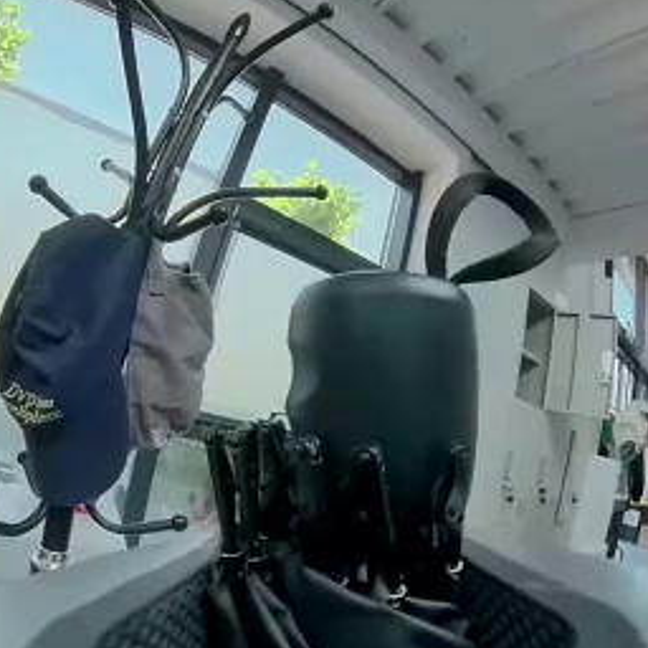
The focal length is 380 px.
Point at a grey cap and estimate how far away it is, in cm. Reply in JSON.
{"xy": [173, 325], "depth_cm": 38.8}
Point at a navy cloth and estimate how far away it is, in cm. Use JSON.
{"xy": [72, 297], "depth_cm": 31.8}
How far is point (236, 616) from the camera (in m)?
0.085
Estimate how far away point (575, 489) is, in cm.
148.5
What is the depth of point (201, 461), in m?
1.324
